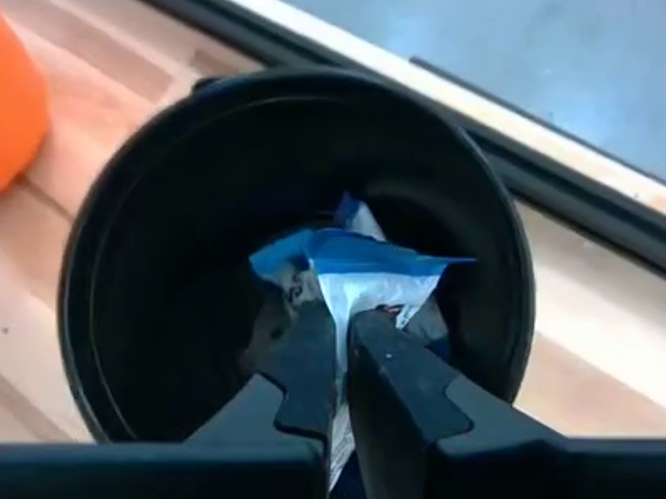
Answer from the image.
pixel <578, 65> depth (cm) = 120.9
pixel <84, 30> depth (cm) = 34.4
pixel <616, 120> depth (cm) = 116.4
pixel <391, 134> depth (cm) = 19.6
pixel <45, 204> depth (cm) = 31.3
